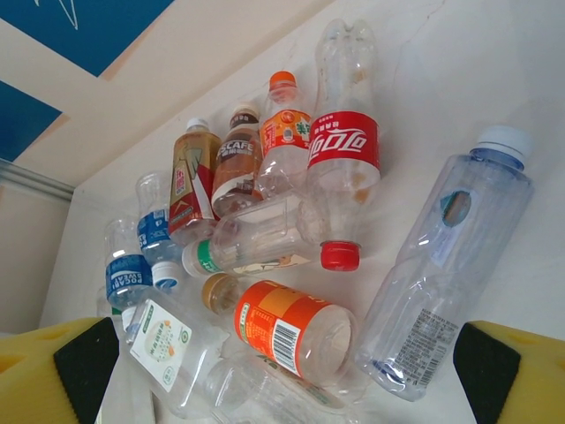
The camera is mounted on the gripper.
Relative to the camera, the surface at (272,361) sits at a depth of 27.4 cm.
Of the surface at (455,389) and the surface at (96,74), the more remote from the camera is the surface at (96,74).
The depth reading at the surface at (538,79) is 25.6 cm.
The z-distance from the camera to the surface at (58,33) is 47.7 cm.
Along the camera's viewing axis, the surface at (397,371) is 20.5 cm out.
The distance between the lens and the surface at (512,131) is 23.2 cm.
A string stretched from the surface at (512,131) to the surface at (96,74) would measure 56.7 cm.
